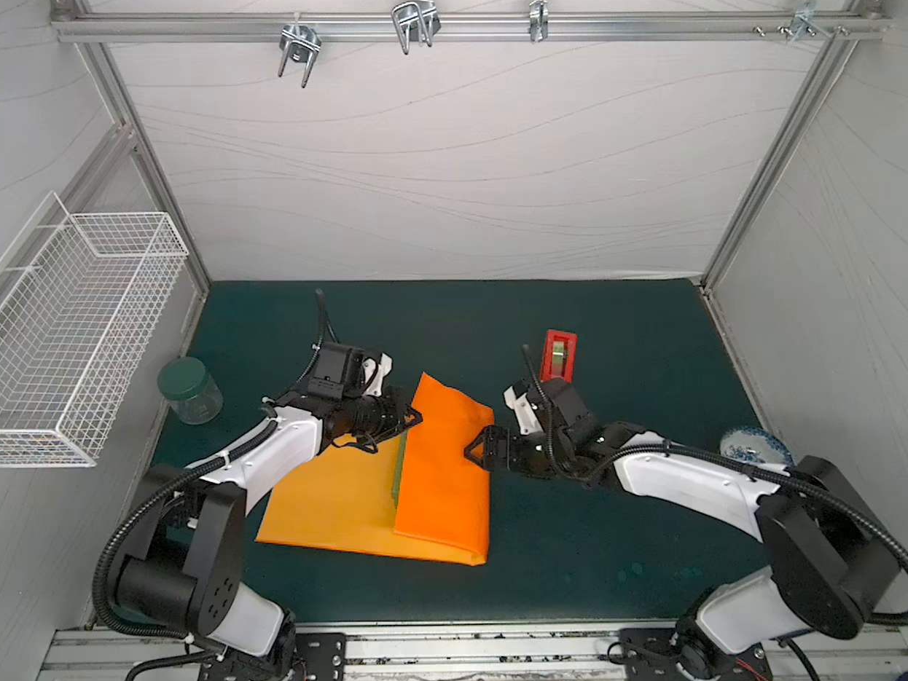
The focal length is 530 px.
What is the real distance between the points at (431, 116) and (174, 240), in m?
0.484
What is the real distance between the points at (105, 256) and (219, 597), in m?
0.604
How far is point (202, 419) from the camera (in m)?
1.013
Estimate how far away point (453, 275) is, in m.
1.228
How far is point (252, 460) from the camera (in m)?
0.528
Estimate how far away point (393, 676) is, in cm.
74.2
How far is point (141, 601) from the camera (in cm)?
44.7
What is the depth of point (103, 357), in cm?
62.8
